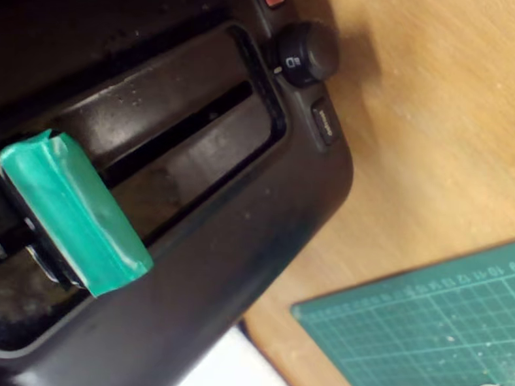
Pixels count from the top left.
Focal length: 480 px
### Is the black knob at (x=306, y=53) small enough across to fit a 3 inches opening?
yes

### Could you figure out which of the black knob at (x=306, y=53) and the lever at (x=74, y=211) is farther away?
the black knob

